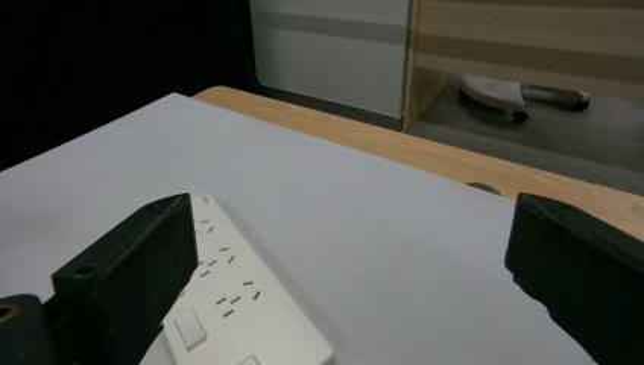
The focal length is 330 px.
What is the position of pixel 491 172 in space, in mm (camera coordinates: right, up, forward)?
(209, 12, 405)

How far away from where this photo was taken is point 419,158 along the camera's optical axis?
1.437 feet

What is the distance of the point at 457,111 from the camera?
5.575ft

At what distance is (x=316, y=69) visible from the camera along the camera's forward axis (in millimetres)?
1638

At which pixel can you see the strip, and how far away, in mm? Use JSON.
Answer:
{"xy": [236, 303], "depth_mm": 240}

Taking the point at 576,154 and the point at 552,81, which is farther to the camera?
the point at 576,154

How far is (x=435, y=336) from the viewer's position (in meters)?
0.236

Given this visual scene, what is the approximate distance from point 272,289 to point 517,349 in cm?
17.6

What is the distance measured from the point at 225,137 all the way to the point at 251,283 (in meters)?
0.278

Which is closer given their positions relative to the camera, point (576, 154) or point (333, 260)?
point (333, 260)

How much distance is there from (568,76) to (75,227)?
4.658 feet

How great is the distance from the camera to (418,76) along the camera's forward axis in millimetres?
1494

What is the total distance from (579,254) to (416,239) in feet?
0.802

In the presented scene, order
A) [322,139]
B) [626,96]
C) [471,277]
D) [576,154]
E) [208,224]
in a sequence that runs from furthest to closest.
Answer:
[576,154], [626,96], [322,139], [208,224], [471,277]

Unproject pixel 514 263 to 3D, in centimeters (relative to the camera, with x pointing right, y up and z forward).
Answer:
(5.1, -2.2, 8.7)

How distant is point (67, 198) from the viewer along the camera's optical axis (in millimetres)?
391

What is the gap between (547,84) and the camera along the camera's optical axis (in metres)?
1.172

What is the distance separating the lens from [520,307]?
248 millimetres
